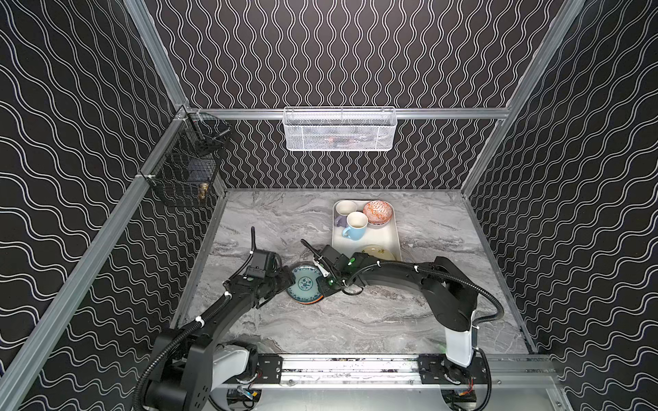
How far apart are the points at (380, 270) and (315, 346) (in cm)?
38.8
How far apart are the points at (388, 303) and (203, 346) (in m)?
0.63
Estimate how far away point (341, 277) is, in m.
0.67
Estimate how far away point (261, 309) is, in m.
0.87
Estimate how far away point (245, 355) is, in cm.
63.6
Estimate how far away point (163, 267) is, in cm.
83.4
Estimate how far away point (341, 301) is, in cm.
89.2
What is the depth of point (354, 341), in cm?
81.0
